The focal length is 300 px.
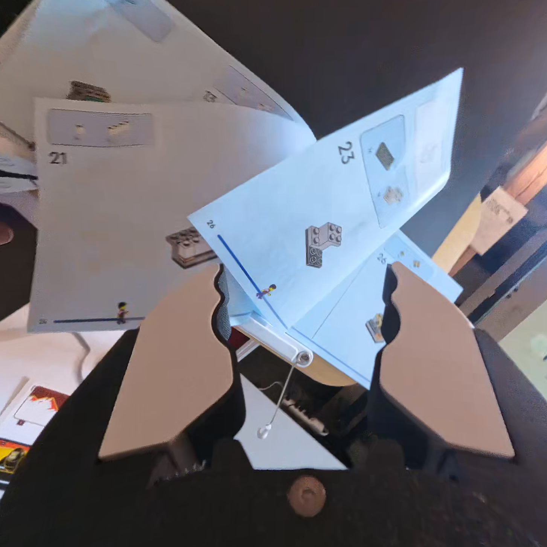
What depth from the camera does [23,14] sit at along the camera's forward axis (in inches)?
8.20

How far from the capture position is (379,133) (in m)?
0.16

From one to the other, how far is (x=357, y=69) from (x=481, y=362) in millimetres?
245

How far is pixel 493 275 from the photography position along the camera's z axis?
3.26 metres

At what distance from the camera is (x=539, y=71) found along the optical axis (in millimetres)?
265

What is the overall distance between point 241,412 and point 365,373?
7.92 inches

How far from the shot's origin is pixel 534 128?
269.1 centimetres

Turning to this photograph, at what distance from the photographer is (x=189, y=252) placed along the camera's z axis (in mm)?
168

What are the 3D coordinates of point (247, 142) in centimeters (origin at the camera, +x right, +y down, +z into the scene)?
(-1.3, -7.6, 18.3)

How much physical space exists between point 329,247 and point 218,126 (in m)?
0.09

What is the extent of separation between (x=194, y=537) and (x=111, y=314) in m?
0.14

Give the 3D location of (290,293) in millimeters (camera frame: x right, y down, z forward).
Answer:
(11, 12, 169)

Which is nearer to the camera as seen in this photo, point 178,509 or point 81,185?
point 178,509

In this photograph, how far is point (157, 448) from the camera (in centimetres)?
6.2

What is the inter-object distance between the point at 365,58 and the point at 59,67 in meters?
0.21

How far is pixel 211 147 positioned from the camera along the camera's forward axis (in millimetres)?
179

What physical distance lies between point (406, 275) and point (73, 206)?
17.5cm

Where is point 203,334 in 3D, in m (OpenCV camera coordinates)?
(-0.019, 0.018, 0.090)

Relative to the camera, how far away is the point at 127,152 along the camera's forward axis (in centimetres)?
18.2
